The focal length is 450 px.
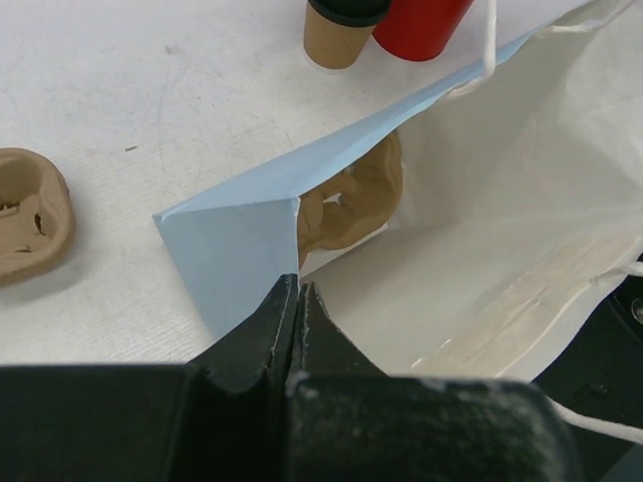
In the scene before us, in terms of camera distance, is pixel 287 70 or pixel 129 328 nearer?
pixel 129 328

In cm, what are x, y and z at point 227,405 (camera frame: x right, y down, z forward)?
(-0.9, 1.6, 4.3)

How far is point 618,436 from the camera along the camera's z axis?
1.415ft

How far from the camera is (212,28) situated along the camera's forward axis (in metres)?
0.501

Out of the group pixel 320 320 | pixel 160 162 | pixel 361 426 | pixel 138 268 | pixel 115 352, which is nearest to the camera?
pixel 361 426

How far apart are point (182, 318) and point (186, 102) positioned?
0.738ft

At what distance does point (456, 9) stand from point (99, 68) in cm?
38.6

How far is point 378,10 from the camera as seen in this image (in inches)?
16.94

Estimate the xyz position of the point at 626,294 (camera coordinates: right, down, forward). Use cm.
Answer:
(34.0, 5.9, 49.8)

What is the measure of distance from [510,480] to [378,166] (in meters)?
0.358

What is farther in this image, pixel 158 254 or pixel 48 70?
pixel 48 70

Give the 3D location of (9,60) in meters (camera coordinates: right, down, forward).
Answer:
(-0.312, -0.180, 0.434)

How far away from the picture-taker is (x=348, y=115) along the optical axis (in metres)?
0.500

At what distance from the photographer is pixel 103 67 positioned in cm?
45.4

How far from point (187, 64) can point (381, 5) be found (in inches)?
8.37

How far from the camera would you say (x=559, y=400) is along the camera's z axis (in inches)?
17.29

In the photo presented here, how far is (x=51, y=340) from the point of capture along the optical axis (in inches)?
14.12

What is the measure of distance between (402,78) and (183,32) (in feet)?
0.847

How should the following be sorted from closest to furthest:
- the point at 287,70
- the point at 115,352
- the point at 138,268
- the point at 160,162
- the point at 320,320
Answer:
the point at 320,320 → the point at 115,352 → the point at 138,268 → the point at 160,162 → the point at 287,70

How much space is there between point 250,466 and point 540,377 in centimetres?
45.7

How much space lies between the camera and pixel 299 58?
51.3 cm

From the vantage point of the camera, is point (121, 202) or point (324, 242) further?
point (121, 202)

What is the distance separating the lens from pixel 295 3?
54.1 cm
